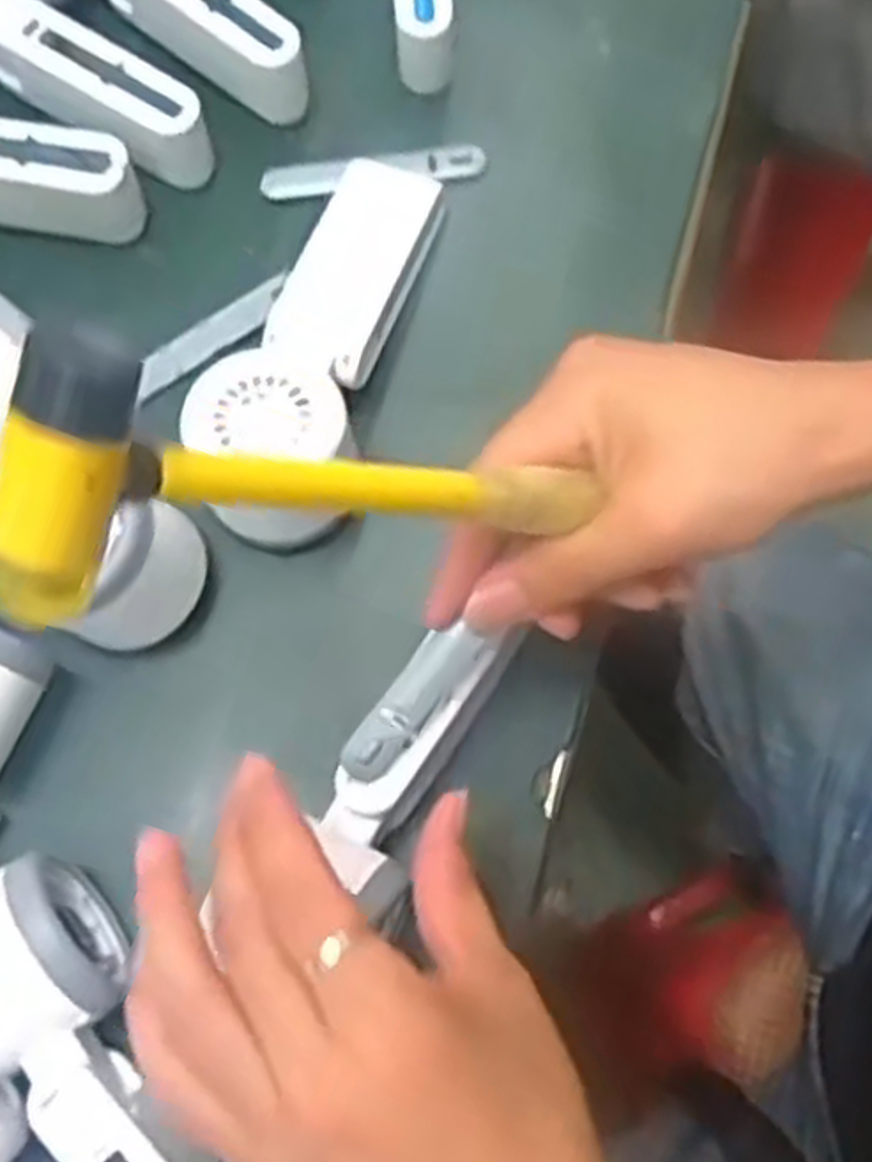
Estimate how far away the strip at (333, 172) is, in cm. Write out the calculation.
Edge pixels: (259, 188), (486, 160)
True span ≈ 9.8 cm
Span in pixels = sqrt((486 - 259)^2 + (188 - 160)^2) = 229 px
Focal length ≈ 1160 px
Distance = focal length * true span / span in pixels = 1160 * 9.8 / 229 = 49.6 cm
